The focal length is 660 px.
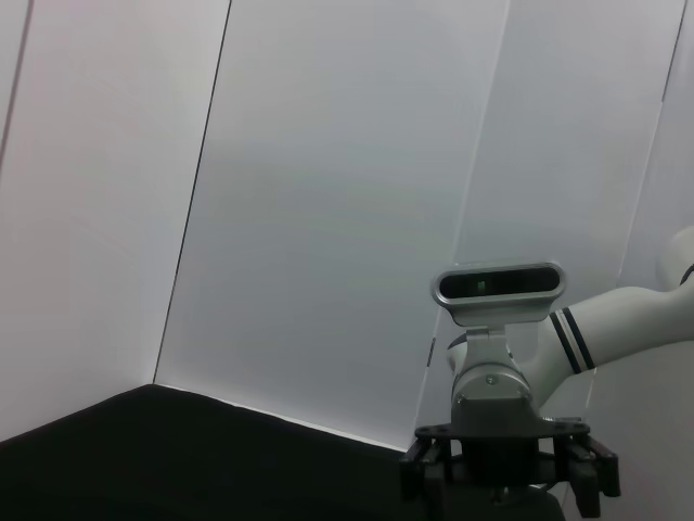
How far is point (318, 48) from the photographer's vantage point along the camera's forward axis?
0.88 m

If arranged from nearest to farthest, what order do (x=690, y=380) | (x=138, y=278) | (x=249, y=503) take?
(x=249, y=503), (x=138, y=278), (x=690, y=380)

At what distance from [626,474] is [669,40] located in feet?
2.73

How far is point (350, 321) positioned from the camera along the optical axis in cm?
89.8

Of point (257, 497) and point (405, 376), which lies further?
point (405, 376)

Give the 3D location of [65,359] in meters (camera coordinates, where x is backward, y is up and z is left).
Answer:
(-0.749, -0.108, 0.308)

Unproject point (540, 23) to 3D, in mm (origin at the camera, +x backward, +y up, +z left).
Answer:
(-1281, 462, -385)

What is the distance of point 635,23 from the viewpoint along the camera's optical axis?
4.151 ft

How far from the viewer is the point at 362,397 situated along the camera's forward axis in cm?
90.3

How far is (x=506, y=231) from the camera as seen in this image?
1.30m

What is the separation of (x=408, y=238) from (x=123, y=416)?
42.4cm

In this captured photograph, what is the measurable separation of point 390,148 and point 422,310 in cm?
22.2

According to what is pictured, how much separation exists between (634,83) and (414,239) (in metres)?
0.68

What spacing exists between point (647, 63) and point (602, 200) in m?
0.27

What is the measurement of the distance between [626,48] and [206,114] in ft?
2.75

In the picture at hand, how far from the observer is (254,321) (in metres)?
0.92

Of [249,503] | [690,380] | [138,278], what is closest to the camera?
[249,503]

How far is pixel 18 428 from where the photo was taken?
69.9cm

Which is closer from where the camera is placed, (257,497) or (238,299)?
(257,497)

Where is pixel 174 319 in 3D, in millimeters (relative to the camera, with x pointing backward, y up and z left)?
(-930, -79, 233)

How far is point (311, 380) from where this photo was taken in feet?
2.98

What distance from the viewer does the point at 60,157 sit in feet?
2.16

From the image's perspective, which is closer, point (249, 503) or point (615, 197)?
point (249, 503)
